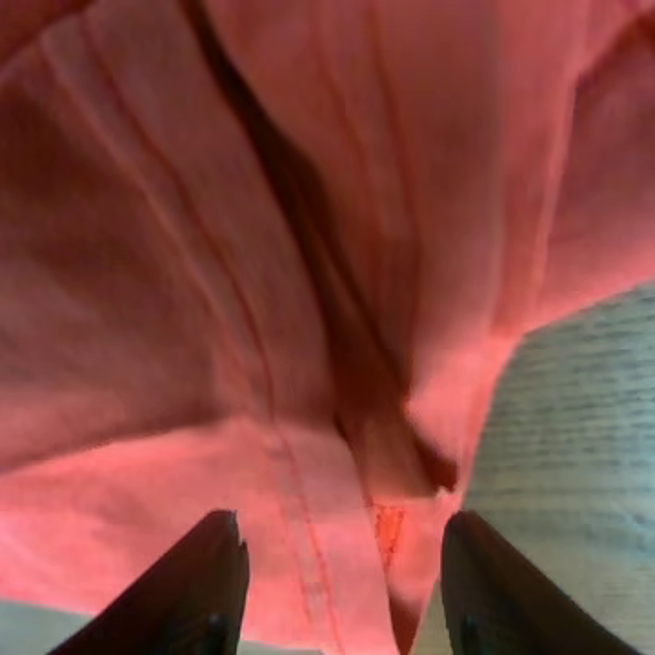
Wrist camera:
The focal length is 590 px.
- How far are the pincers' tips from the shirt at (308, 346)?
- 4.1 cm
